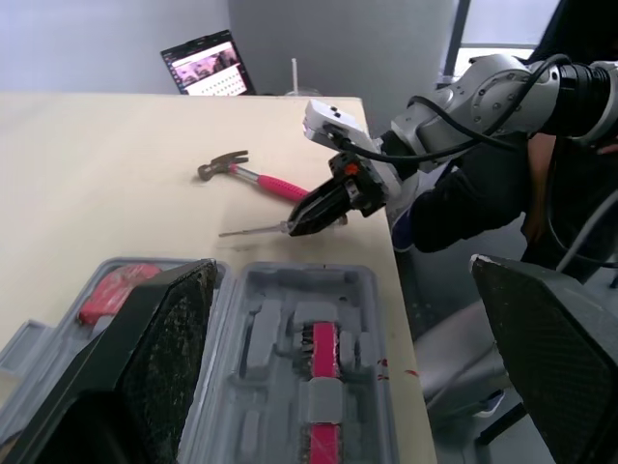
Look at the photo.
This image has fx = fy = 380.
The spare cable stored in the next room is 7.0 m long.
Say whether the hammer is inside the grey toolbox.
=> No, it isn't.
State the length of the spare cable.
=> 7.0 m
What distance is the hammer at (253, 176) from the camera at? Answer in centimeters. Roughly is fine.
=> 47
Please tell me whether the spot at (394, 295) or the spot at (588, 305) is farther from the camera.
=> spot at (394, 295)
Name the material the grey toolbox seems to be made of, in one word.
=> Plastic
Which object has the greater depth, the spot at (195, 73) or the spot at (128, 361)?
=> spot at (195, 73)
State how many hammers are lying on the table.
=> One hammer
